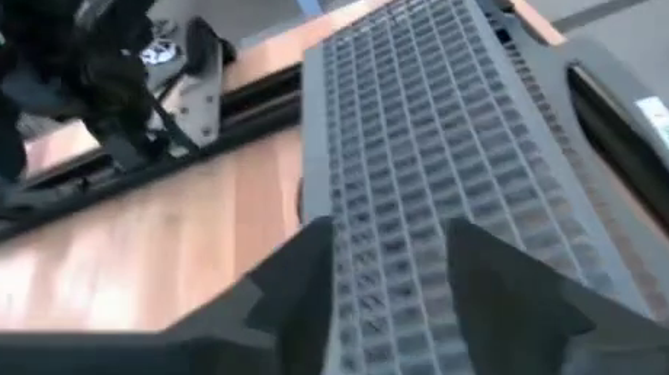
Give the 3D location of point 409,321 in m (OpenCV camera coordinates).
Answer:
(0.029, 0.052, 0.186)

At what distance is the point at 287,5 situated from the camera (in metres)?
2.296

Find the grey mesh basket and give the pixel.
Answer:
[439,117]

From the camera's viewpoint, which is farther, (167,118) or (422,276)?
(167,118)

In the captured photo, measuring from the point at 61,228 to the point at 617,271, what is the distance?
492 mm

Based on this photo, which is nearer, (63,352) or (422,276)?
(63,352)

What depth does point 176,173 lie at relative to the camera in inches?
18.53

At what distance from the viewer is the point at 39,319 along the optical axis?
411 mm

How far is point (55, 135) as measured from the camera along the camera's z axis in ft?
1.965

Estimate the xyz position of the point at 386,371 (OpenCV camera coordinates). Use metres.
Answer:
(0.019, 0.068, 0.179)

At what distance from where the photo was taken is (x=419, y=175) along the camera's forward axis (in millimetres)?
227

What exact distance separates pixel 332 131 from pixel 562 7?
1585 millimetres

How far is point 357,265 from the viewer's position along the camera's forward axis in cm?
21.7

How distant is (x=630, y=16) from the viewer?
1386mm

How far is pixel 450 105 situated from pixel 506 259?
173 mm

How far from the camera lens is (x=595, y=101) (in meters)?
0.313

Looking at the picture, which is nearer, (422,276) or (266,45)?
(422,276)

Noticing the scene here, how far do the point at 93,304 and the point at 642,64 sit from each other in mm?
1420
